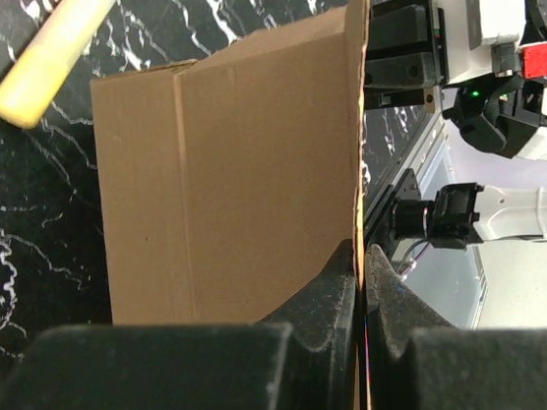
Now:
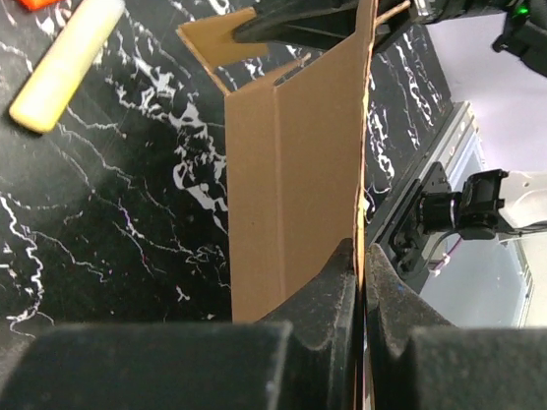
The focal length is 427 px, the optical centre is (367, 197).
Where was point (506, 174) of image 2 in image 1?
[481, 188]
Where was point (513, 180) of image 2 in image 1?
[488, 195]
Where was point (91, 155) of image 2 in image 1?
[74, 153]
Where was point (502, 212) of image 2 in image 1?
[476, 226]
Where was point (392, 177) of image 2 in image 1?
[368, 182]
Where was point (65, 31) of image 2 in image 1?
[52, 17]
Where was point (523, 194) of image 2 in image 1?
[498, 210]
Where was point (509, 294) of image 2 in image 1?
[465, 298]
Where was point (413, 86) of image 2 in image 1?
hidden
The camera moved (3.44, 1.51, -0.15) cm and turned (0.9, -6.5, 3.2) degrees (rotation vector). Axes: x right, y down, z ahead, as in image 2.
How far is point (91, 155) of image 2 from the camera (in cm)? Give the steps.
Same point in image 1: (74, 153)
Lens distortion: small
Corrected for the turn = (74, 153) rotated by (-0.9, 6.5, -3.2) degrees = (139, 176)
Parallax in x = 139 - 91 = 48 px
Pixels from centre = 139 - 367 = -228 px
Depth = (focal length × move right - pixels from centre × move ahead) / parallax = (427 × 3.44 - (-228) × (-0.15)) / 48 = (1468.88 - 34.2) / 48 = 1434.68 / 48 = 29.9 cm
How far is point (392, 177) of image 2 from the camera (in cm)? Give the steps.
Same point in image 1: (368, 182)
Lens distortion: small
Corrected for the turn = (368, 182) rotated by (-0.9, 6.5, -3.2) degrees = (416, 187)
Parallax in x = 416 - 392 = 24 px
Pixels from centre = 416 - 367 = 49 px
Depth = (focal length × move right - pixels from centre × move ahead) / parallax = (427 × 3.44 - 49 × (-0.15)) / 24 = (1468.88 - (-7.35)) / 24 = 1476.23 / 24 = 61.5 cm
